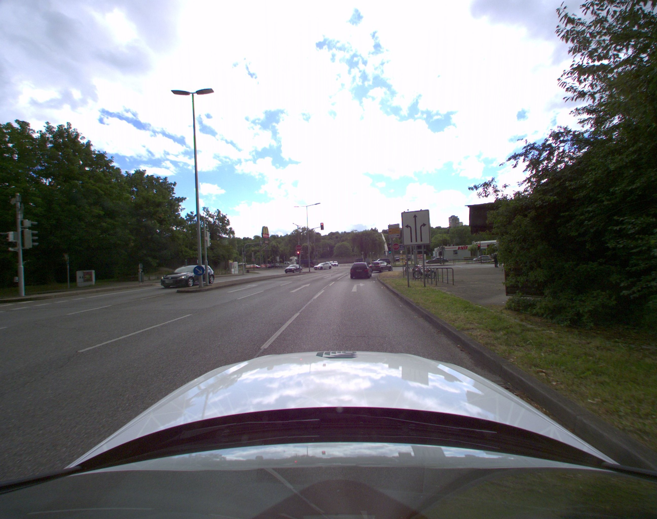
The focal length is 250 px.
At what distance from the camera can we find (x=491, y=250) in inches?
221

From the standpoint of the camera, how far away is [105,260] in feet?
113

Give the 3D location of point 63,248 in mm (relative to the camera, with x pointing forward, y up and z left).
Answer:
(21070, 770, 23078)

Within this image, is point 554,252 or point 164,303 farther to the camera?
point 164,303

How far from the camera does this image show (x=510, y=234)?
217 inches

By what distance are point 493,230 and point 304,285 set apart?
460 inches

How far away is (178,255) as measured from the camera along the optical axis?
29.8m

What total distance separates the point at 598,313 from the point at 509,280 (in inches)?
64.2

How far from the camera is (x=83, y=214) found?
21.1 meters

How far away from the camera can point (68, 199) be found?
74.0 feet

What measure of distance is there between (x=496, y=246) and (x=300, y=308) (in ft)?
18.6

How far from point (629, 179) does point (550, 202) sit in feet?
5.03

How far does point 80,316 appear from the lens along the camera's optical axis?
25.0 ft

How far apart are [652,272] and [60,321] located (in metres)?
13.0

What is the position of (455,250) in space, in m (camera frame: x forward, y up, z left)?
(77.21, 2.41, -38.35)

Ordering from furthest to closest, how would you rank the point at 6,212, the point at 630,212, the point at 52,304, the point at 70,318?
the point at 6,212
the point at 52,304
the point at 70,318
the point at 630,212

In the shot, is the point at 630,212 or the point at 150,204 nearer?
the point at 630,212

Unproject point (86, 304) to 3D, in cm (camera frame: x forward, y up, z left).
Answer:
(978, -182, 981)

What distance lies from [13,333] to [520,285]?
12.7 m

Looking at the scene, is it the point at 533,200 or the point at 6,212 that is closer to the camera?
the point at 533,200

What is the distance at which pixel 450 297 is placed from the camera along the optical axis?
811 centimetres

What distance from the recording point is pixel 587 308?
471cm

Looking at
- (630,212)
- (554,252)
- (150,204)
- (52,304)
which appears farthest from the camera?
(150,204)
